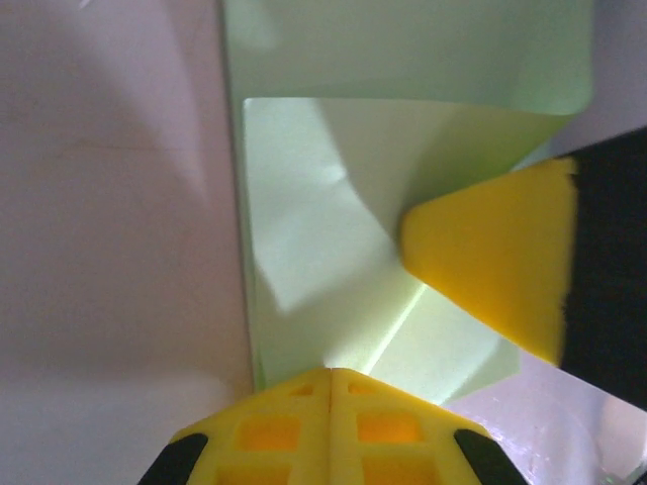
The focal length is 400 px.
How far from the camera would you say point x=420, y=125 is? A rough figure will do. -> 3 inches
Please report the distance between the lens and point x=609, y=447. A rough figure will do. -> 10 inches
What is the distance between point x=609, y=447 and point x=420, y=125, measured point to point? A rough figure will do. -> 11 inches
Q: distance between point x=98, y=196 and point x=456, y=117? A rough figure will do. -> 3 inches
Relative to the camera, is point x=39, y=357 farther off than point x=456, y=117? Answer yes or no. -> no
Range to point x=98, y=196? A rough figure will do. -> 2 inches
